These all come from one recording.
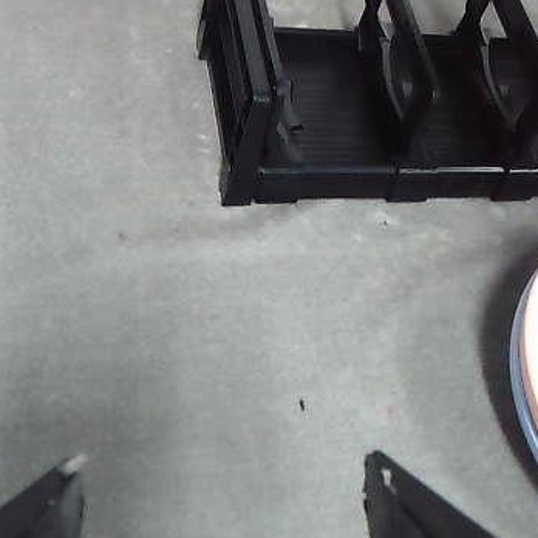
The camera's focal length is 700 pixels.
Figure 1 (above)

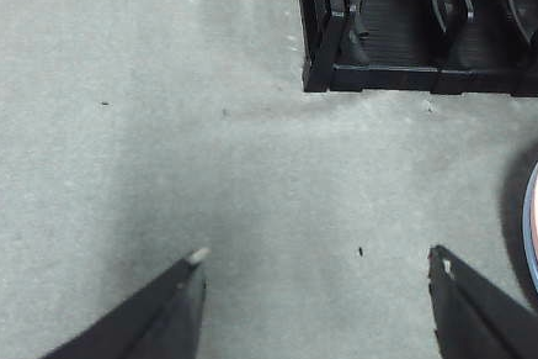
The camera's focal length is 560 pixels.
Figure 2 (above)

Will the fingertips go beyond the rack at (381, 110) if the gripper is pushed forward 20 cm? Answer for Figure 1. No.
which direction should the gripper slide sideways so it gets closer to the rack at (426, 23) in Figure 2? Right.
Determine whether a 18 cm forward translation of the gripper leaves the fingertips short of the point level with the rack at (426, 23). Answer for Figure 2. Yes.
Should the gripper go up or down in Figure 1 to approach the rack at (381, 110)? Up.
